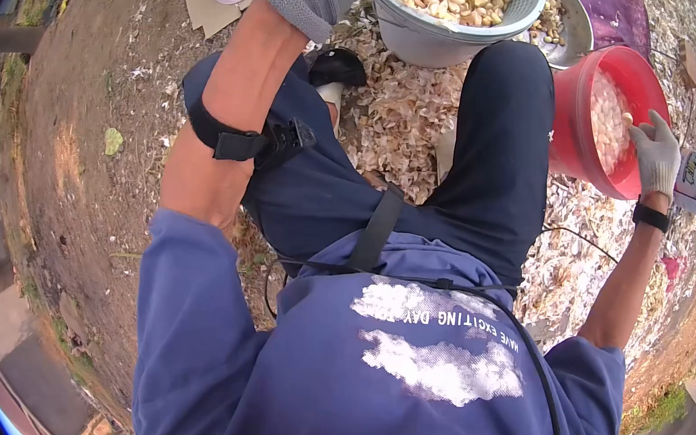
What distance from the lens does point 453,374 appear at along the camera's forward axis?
0.616 ft

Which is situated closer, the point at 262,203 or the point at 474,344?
the point at 474,344

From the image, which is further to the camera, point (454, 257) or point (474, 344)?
point (454, 257)

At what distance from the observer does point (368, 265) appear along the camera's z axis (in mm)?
340

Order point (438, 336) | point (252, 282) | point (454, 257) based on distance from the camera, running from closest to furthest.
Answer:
point (438, 336)
point (454, 257)
point (252, 282)

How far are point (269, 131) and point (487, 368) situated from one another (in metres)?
0.271

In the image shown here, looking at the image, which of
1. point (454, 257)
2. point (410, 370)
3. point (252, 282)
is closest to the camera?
point (410, 370)

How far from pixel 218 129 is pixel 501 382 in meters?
0.289

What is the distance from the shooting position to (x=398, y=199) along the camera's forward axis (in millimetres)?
396

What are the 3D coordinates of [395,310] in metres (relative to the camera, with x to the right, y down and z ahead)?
(0.043, 0.084, 0.236)

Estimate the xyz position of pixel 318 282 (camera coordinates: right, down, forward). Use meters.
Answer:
(-0.029, 0.063, 0.259)

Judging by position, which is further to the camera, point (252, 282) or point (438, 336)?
point (252, 282)

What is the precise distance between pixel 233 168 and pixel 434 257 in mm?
251

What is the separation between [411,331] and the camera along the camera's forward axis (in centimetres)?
22.1

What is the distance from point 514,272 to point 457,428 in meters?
0.295

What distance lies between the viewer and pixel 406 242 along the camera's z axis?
1.171 ft

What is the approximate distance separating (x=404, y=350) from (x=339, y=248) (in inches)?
7.38

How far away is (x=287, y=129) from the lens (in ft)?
0.796

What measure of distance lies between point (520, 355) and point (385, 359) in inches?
5.57

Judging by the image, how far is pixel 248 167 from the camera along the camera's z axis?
0.767 feet

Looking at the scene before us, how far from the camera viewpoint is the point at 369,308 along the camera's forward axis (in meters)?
0.236

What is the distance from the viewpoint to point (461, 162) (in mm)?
359

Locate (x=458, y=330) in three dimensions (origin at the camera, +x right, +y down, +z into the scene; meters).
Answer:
(0.093, 0.098, 0.206)
